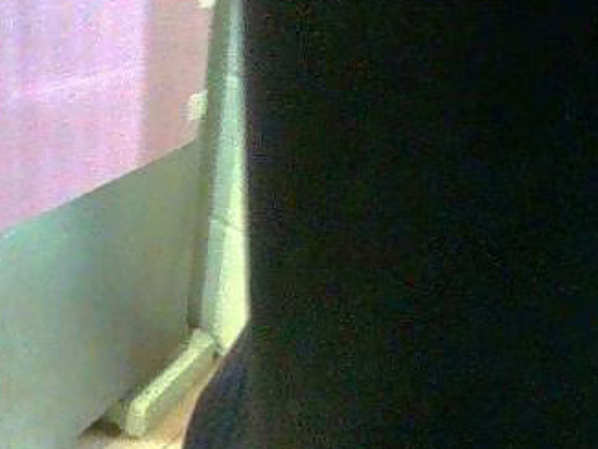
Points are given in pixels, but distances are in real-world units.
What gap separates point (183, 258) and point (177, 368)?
20.2 centimetres

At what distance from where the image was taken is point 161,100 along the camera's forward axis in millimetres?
835

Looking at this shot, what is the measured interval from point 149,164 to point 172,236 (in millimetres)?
147

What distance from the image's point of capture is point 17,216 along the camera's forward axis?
2.323 ft

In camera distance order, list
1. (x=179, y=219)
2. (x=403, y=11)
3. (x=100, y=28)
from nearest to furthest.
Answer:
1. (x=403, y=11)
2. (x=100, y=28)
3. (x=179, y=219)

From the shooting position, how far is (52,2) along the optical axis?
63.7cm

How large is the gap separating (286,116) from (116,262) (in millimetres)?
865

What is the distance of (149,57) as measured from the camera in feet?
2.576

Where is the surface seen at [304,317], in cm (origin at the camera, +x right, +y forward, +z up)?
(0.1, 6.9, -0.8)

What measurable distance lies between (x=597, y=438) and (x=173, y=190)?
2.950ft

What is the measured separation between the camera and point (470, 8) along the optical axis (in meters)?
0.055

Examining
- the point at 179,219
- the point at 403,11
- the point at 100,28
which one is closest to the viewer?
the point at 403,11

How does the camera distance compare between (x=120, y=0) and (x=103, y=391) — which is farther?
(x=103, y=391)

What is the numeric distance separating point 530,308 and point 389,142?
0.061ft

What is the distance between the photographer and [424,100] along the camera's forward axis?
5.8 centimetres

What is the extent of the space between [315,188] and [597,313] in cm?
2.6

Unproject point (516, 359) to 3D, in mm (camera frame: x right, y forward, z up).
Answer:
(19, 65, -12)

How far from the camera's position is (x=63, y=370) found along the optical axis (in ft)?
2.929

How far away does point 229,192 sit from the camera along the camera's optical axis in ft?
3.640

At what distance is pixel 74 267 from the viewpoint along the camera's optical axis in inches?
32.59

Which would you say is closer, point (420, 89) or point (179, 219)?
point (420, 89)

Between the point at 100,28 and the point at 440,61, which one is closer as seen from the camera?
the point at 440,61

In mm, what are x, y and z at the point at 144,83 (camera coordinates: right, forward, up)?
(-164, 796, 150)
